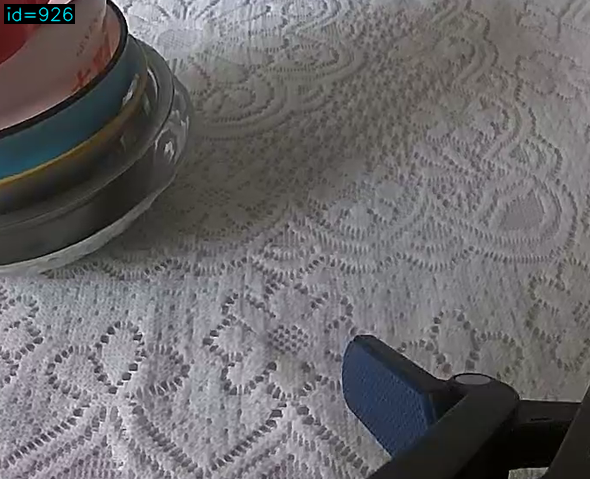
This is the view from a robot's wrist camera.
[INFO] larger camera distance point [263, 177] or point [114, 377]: point [263, 177]
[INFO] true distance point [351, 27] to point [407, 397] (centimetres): 39.0
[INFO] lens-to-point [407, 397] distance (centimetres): 10.8
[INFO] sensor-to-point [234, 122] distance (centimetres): 37.5
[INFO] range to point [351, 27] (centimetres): 45.3
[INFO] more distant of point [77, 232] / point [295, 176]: point [295, 176]
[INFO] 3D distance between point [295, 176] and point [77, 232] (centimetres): 12.7
